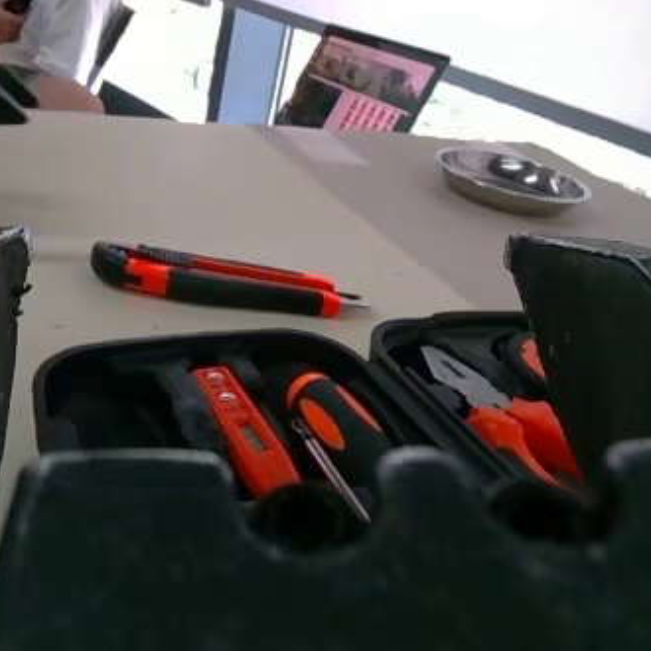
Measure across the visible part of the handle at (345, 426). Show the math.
Physical size ≈ 2.1 cm
Edge pixels: (322, 445), (365, 411)
Size in the image = √((365 − 322)² + (445 − 411)²) = 55 px
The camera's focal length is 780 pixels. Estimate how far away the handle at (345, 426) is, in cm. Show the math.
Depth = focal length × physical size / size in the image = 780 × 2.1 / 55 = 29.8 cm
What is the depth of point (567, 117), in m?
1.02
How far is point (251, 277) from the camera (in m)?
0.44
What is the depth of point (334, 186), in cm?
65.7
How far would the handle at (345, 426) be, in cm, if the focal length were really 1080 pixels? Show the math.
Depth = focal length × physical size / size in the image = 1080 × 2.1 / 55 = 41.2 cm
